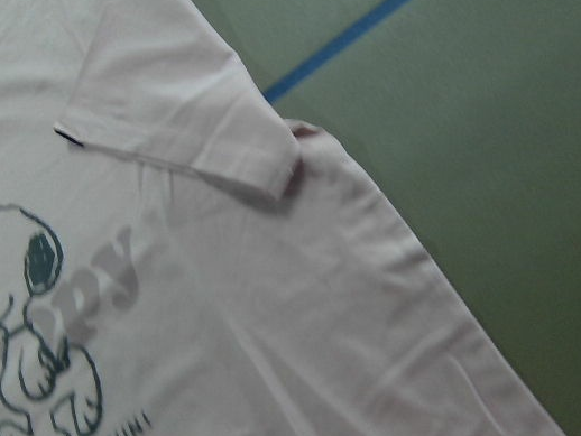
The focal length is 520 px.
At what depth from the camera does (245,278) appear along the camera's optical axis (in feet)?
1.001

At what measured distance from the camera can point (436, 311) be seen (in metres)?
0.270

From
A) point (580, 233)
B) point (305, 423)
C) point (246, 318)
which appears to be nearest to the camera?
point (580, 233)

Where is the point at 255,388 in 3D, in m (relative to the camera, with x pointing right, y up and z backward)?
(-0.019, -0.094, -0.290)

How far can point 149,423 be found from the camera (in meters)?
0.306

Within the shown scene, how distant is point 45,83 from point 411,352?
313mm

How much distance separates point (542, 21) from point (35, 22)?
352 mm

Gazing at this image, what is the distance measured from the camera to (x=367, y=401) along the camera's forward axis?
0.271 metres

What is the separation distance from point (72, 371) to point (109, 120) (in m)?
0.164

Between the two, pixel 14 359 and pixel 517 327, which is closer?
pixel 517 327

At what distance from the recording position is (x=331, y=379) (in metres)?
0.279

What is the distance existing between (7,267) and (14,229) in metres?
0.026

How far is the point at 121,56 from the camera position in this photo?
14.07 inches

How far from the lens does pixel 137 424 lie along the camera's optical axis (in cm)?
30.8

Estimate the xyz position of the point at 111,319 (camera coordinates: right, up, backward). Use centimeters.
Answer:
(-11.1, -6.3, -32.8)

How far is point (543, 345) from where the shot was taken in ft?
0.827

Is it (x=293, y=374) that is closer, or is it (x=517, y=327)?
(x=517, y=327)

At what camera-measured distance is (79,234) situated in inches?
13.63

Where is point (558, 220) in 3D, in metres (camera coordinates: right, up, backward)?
(0.135, -0.001, -0.259)

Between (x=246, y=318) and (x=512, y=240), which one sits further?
(x=246, y=318)

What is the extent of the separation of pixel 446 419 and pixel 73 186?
27.3 centimetres

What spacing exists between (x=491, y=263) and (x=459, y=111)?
0.085 m

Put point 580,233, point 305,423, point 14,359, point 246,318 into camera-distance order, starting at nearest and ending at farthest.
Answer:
point 580,233
point 305,423
point 246,318
point 14,359
